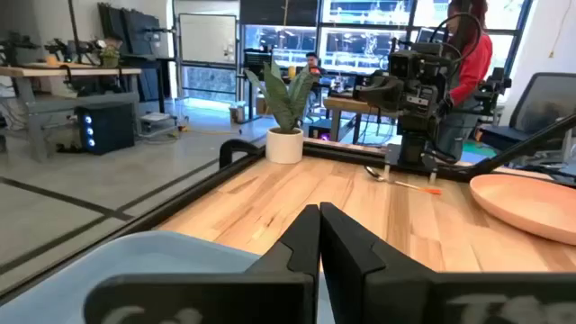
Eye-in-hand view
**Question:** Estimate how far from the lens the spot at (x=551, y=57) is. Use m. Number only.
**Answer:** 2.963

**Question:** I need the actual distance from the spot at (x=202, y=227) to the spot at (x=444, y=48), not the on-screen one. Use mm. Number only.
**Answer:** 589

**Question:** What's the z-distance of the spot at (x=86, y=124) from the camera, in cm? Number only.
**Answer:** 266.0

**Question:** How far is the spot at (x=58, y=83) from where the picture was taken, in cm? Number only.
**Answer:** 277.4

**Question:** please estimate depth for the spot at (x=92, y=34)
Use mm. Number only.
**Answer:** 3216

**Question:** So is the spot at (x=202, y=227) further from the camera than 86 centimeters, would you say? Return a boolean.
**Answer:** false

